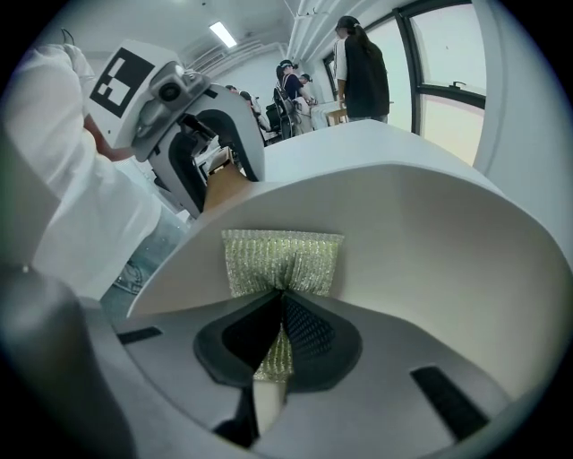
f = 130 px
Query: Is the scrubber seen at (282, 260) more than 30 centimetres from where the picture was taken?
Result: No
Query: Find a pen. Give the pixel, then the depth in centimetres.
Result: I can't spot any pen.
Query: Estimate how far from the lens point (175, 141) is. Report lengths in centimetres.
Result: 9.5 centimetres, roughly.
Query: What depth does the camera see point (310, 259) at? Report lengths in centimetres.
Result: It's roughly 11.9 centimetres from the lens.
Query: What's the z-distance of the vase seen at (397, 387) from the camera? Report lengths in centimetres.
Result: I don't see a vase.
